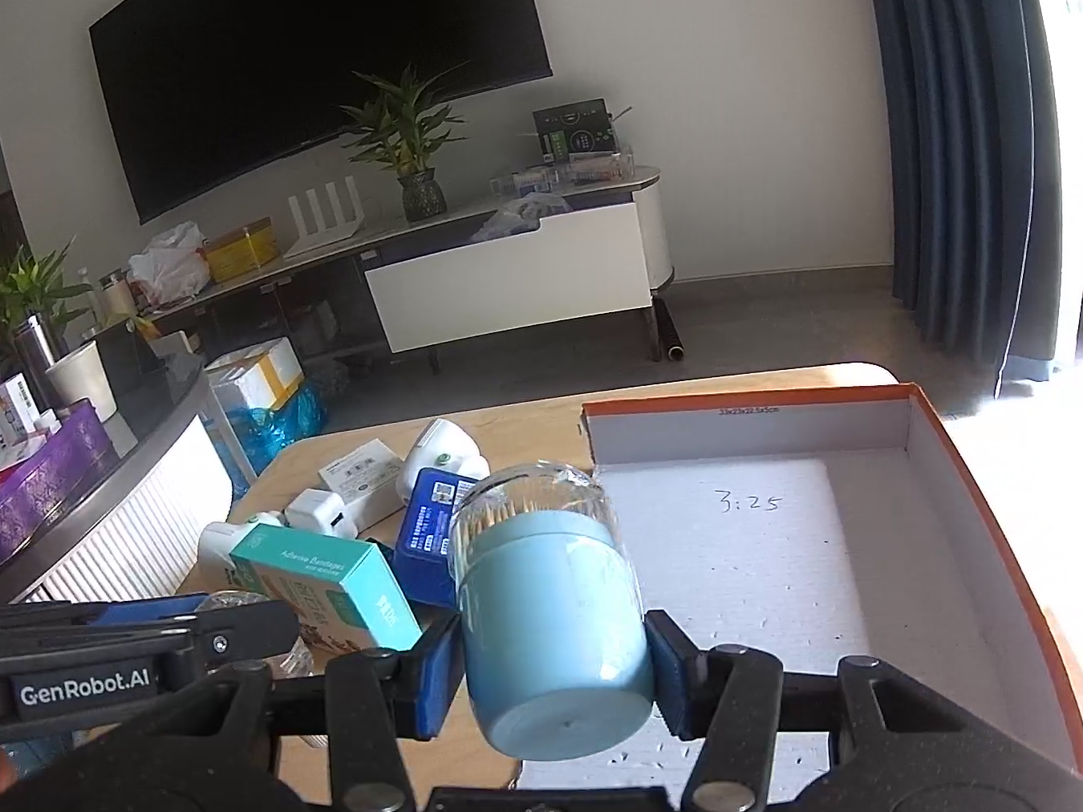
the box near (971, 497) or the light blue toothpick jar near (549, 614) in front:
The light blue toothpick jar.
